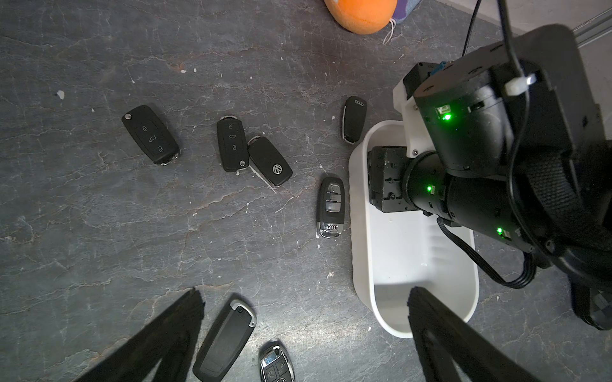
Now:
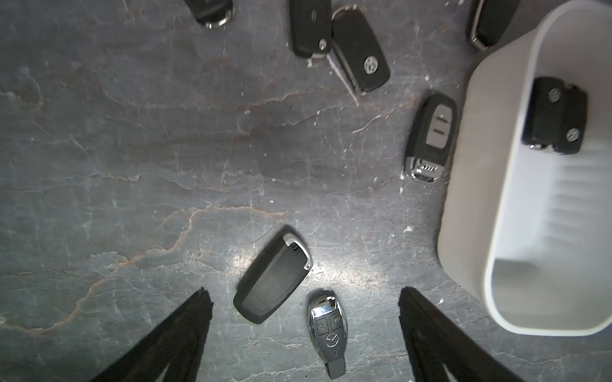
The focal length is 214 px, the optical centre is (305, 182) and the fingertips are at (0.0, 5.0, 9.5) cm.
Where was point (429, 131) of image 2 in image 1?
[326, 202]
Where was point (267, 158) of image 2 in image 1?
[213, 244]
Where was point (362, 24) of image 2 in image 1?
[268, 145]
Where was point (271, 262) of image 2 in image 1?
[221, 327]
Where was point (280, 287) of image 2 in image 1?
[231, 347]
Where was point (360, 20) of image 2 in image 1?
[266, 143]
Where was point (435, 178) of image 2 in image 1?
[339, 233]
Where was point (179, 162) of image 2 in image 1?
[143, 261]
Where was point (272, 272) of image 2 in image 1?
[223, 336]
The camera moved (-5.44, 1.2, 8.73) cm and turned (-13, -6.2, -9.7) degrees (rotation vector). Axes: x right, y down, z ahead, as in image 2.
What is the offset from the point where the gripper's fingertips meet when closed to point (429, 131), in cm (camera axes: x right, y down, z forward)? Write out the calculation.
Same point in image 1: (326, 202)
Lens distortion: small
With the camera's turn undone = (326, 202) rotated by (13, 6.2, 9.7) degrees = (350, 159)
Disparity in x = 350 - 429 = -79 px
Pixels from centre = 350 - 305 = 45 px
Depth = (focal length × move right - pixels from centre × move ahead) / disparity = (214 × (-5.44) - 45 × 8.73) / (-79) = (-1164.16 - 392.85) / (-79) = -1557.01 / (-79) = 19.7 cm
Right of the camera ≈ 11.4 cm
Down from the camera ≈ -4.4 cm
Offset = (right, down, depth) - fingertips = (11.4, -4.4, 19.7) - (0.0, 5.0, 9.5) = (11.4, -9.4, 10.2) cm
Between the fingers? no
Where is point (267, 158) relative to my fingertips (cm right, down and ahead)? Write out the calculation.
Same point in image 1: (213, 244)
Lens distortion: small
With the camera's turn undone = (213, 244) rotated by (13, 6.2, 9.7) degrees = (237, 179)
Disparity in x = 237 - 267 = -30 px
Pixels from centre = 237 - 305 = -68 px
Depth = (focal length × move right - pixels from centre × move ahead) / disparity = (214 × (-5.44) - (-68) × 8.73) / (-30) = (-1164.16 - (-593.64)) / (-30) = -570.52 / (-30) = 19.0 cm
Right of the camera = (x - centre x) × depth / focal length = (267 - 305) × 19.0 / 214 = -3.4 cm
Down from the camera = (y - centre y) × depth / focal length = (158 - 182) × 19.0 / 214 = -2.1 cm
Offset = (right, down, depth) - fingertips = (-3.4, -2.1, 19.0) - (0.0, 5.0, 9.5) = (-3.4, -7.1, 9.5) cm
Between the fingers? no
